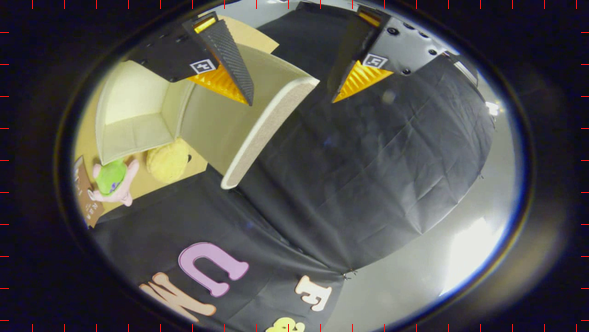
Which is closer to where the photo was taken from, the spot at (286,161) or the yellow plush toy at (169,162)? The yellow plush toy at (169,162).
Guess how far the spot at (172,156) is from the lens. 387 mm.
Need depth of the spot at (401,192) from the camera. 594 mm.
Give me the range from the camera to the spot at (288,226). 827 mm.
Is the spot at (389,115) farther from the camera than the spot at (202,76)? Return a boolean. True
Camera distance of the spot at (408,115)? 508 mm.
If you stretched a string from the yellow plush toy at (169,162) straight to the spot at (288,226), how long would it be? 744 mm.
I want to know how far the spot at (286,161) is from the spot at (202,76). 674 mm.
